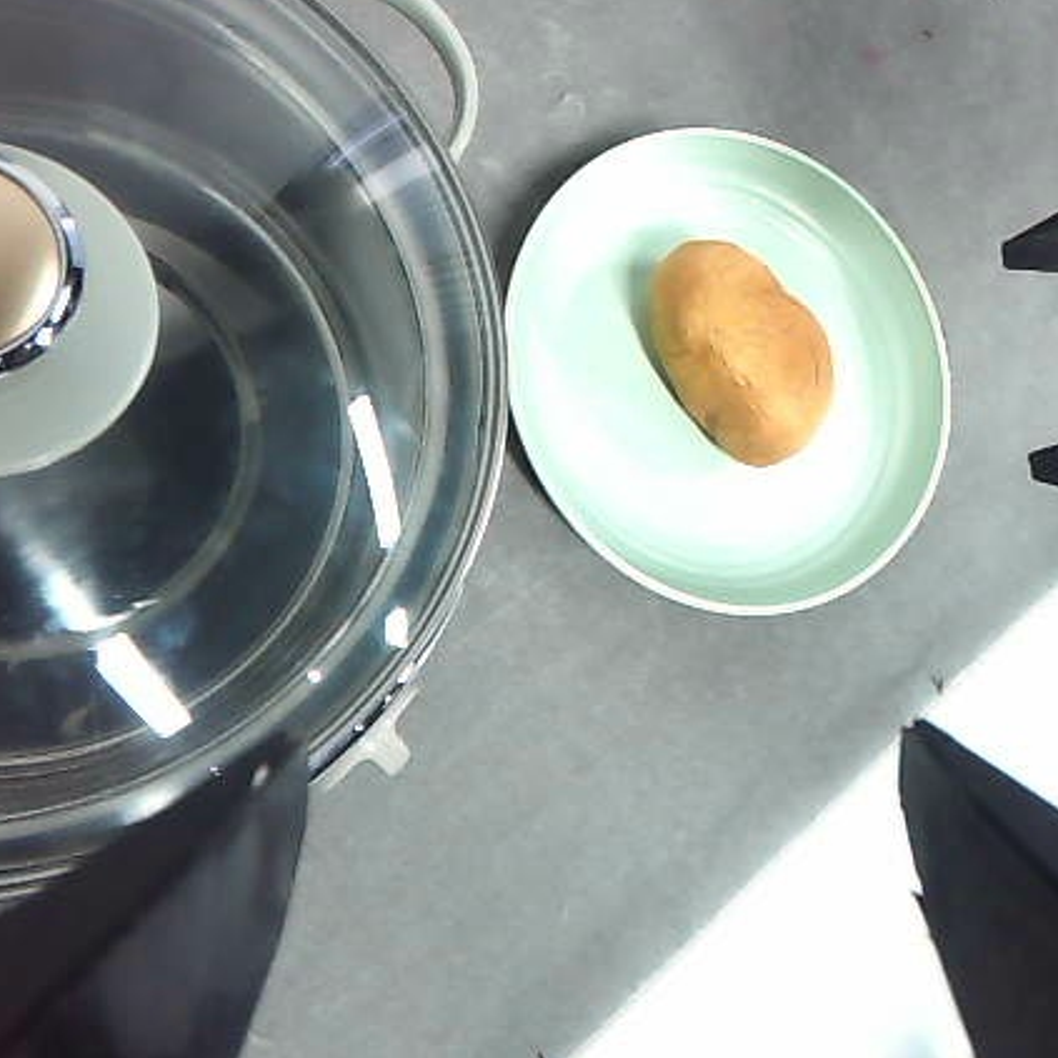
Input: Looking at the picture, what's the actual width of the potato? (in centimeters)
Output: around 6.0 centimeters
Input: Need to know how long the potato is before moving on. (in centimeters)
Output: around 9.0 centimeters
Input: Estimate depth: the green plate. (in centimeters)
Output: around 47.6 centimeters
